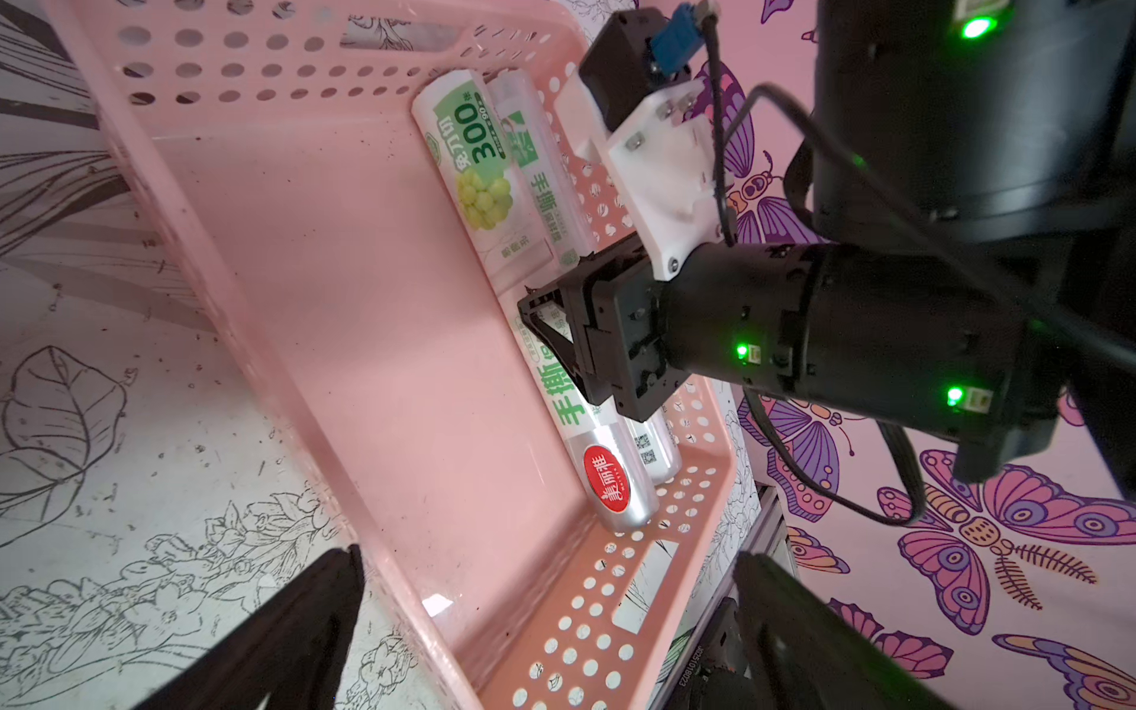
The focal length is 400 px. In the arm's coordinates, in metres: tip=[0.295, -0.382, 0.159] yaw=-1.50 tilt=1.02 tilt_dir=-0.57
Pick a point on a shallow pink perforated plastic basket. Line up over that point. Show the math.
Shallow pink perforated plastic basket: pixel (258, 126)
Spot straight below the gripper: (343, 522)
Offset right in the image ~ -0.065 m
Offset up in the image ~ 0.171 m
Image right, in the arm's axes = (cos(yaw), sin(yaw)) = (cos(-1.50), sin(-1.50)) = (0.071, -0.997)
Image up, in the arm's axes = (-sin(yaw), cos(yaw)) = (0.997, 0.071)
Move = offset right * image right + offset up * image up = -0.065 * (0.071, -0.997) + 0.171 * (0.997, 0.071) = (0.166, 0.077) m
Target = tip + move = (0.295, -0.382) + (0.166, 0.077) = (0.461, -0.305) m
Length of the move = sqrt(0.166**2 + 0.077**2) = 0.183 m
Already lined up (within 0.02 m)? 0.183 >= 0.02, so no
